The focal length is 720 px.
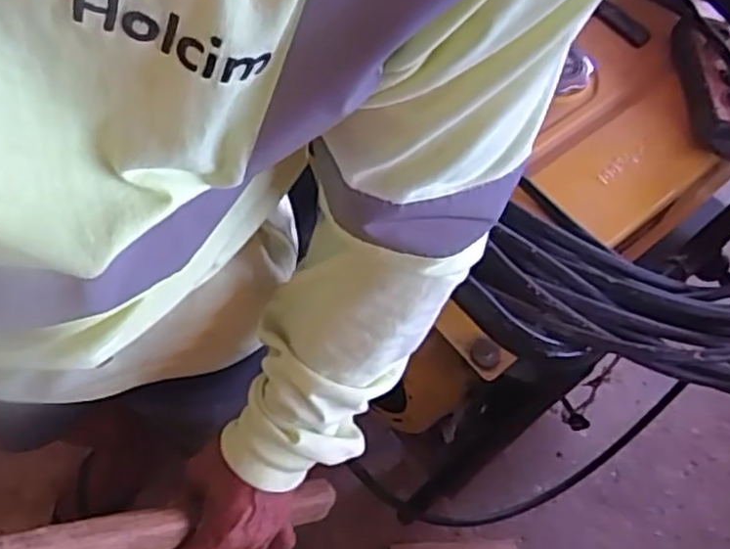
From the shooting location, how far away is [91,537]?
1.438ft

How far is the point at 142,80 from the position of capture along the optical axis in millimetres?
235

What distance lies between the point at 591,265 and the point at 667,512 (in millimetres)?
782

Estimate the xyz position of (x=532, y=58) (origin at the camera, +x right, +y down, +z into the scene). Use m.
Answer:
(0.060, -0.077, 0.264)

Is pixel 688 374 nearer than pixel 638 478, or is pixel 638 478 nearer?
pixel 688 374

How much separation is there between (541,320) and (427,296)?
0.247 m

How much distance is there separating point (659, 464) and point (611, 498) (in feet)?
0.505

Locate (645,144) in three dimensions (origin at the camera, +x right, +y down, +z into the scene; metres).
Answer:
(0.315, -0.145, 0.831)

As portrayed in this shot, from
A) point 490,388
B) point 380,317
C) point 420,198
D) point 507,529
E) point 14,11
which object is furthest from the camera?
point 507,529

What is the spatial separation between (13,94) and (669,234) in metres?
0.790

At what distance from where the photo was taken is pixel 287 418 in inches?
18.64

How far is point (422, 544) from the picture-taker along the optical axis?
3.805 feet

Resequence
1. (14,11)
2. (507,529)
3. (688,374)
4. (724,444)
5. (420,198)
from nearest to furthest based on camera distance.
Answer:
(14,11), (420,198), (688,374), (507,529), (724,444)

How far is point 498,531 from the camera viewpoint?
3.910 feet

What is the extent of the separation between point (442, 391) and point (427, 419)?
4.8 centimetres

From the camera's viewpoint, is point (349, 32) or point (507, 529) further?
point (507, 529)

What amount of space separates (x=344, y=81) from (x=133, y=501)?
107.6 centimetres

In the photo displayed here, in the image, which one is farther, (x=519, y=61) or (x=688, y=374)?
(x=688, y=374)

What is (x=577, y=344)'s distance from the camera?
0.633m

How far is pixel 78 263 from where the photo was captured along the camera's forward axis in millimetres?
278

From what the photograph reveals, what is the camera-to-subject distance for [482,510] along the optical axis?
1272 millimetres

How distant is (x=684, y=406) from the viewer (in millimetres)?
1380

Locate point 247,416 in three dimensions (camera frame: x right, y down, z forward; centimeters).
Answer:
(-8.2, 9.9, 49.3)
